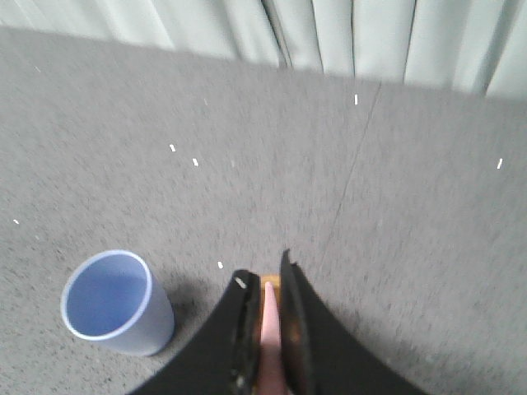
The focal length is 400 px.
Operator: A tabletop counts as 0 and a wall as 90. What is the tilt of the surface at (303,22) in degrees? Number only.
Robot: 89
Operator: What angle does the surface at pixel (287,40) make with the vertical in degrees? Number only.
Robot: 10
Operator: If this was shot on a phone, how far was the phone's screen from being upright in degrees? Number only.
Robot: 55
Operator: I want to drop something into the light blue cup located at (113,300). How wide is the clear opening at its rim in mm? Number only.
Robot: 72
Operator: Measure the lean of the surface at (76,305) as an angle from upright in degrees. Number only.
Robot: 11
